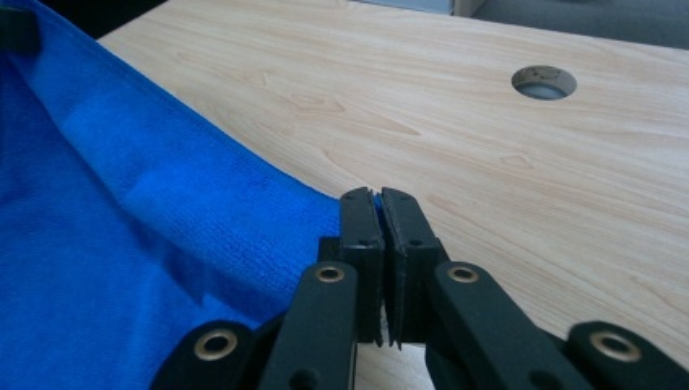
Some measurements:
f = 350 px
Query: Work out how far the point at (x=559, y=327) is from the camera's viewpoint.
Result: 0.176 metres
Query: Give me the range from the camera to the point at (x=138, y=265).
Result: 0.222 metres
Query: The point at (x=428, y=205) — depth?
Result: 0.235 metres
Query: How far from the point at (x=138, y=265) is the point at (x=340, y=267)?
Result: 0.200 metres
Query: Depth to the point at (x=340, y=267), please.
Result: 0.072 metres
